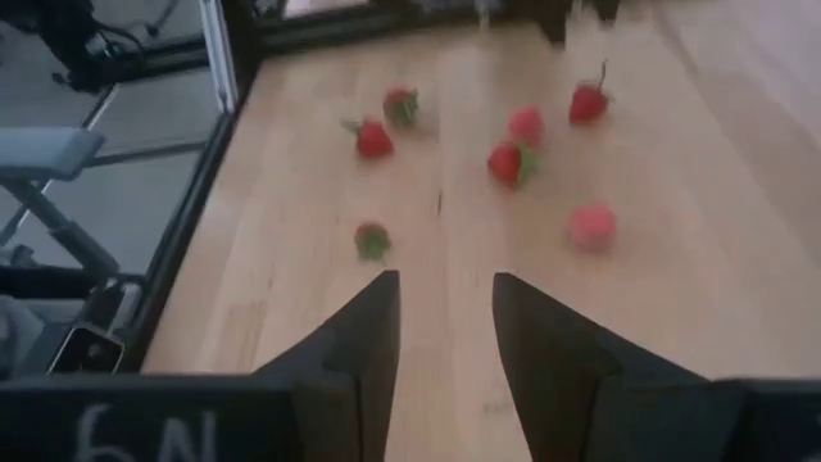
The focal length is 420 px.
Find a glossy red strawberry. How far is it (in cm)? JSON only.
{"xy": [400, 104], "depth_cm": 40.6}
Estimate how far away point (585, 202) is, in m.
0.325
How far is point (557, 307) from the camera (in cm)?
8.3
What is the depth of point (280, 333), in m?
0.304
